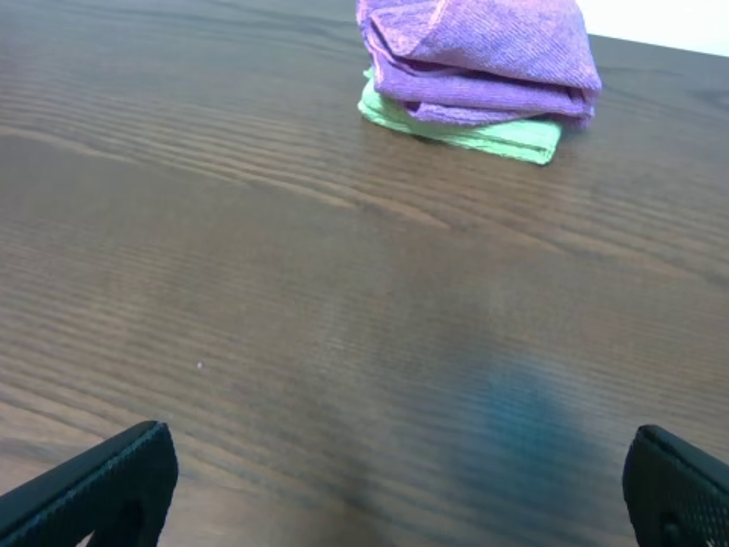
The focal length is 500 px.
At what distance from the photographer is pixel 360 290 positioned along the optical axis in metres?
0.277

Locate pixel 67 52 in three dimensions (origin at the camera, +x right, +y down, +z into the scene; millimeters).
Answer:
(-263, -196, 452)

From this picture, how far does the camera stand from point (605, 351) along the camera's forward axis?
0.827ft

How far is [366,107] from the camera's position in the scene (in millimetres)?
383

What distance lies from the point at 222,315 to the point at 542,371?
168mm

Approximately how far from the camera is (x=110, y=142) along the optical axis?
0.364 m

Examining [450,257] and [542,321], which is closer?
[542,321]

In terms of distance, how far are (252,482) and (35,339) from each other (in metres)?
0.137

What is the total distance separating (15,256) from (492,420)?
27.7 cm

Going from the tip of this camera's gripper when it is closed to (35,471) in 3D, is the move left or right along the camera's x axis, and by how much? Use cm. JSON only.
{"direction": "left", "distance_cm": 14.1}

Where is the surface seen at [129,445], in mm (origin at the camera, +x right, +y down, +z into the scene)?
(-39, 29, 84)

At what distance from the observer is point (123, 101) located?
40.1 cm

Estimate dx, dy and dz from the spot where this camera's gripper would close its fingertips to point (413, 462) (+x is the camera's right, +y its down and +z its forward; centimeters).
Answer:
(1.7, 4.9, 11.9)

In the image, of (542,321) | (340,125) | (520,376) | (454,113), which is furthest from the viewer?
(340,125)

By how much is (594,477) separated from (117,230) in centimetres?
29.1

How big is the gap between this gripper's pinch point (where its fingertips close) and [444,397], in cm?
14.6

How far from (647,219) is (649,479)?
28.7 centimetres

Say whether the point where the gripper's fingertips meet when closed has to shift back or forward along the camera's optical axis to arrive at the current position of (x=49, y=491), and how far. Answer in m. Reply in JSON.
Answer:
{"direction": "back", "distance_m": 0.027}

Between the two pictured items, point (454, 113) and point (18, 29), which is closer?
point (454, 113)

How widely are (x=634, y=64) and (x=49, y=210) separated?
520mm

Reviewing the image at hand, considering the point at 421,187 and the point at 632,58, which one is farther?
the point at 632,58

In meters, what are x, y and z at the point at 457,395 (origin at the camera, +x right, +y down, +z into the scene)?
(0.045, 0.059, 0.236)

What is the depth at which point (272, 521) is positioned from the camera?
19.9 cm

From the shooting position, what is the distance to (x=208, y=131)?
0.376m

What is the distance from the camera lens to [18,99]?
1.308 feet

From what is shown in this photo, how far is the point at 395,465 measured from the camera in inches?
8.42

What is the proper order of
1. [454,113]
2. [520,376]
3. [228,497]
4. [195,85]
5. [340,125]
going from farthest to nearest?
[195,85] → [340,125] → [454,113] → [520,376] → [228,497]
